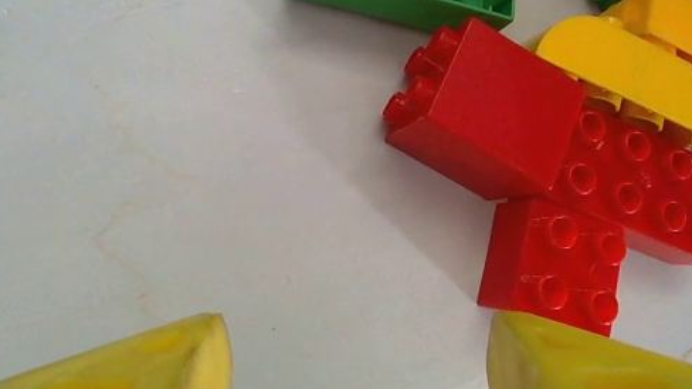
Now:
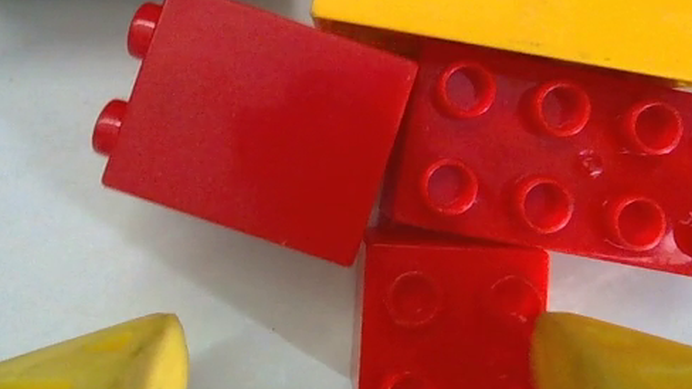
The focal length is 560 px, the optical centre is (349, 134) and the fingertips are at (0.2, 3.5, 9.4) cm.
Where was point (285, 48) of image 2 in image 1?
[529, 68]
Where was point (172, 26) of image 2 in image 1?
[472, 41]
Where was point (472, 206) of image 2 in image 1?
[592, 191]
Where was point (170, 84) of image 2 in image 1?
[470, 72]
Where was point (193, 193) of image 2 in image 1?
[479, 132]
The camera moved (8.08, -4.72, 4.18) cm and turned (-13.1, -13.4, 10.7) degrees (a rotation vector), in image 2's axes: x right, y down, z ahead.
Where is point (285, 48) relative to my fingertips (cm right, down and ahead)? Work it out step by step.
Match in image 1: (529, 68)
Lens distortion: small
Without the rotation = (529, 68) rotated by (13.1, 13.4, -10.7) degrees = (674, -137)
Disparity in x = 674 - 285 = 389 px
Pixels from centre = 674 - 349 = 325 px
Depth = (focal length * move right - pixels from centre * move ahead) / disparity = (560 * 8.08 - 325 * 4.18) / 389 = (4524.8 - 1358.5) / 389 = 3166.3 / 389 = 8.1 cm
Right of the camera = (x - centre x) * depth / focal length = (285 - 349) * 8.1 / 560 = -0.9 cm
Down from the camera = (y - centre y) * depth / focal length = (48 - 134) * 8.1 / 560 = -1.2 cm
From the fingertips = (right, down, depth) - fingertips = (-0.9, -1.2, 8.1) - (0.2, 3.5, 9.4) = (-1.1, -4.7, -1.3) cm
Between the fingers? no
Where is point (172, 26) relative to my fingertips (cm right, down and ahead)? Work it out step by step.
Match in image 1: (472, 41)
Lens distortion: small
Without the rotation = (472, 41) rotated by (13.1, 13.4, -10.7) degrees = (598, -152)
Disparity in x = 598 - 172 = 426 px
Pixels from centre = 598 - 349 = 249 px
Depth = (focal length * move right - pixels from centre * move ahead) / disparity = (560 * 8.08 - 249 * 4.18) / 426 = (4524.8 - 1040.82) / 426 = 3483.98 / 426 = 8.2 cm
Right of the camera = (x - centre x) * depth / focal length = (172 - 349) * 8.2 / 560 = -2.6 cm
Down from the camera = (y - centre y) * depth / focal length = (26 - 134) * 8.2 / 560 = -1.6 cm
From the fingertips = (right, down, depth) - fingertips = (-2.6, -1.6, 8.2) - (0.2, 3.5, 9.4) = (-2.8, -5.1, -1.2) cm
Between the fingers? no
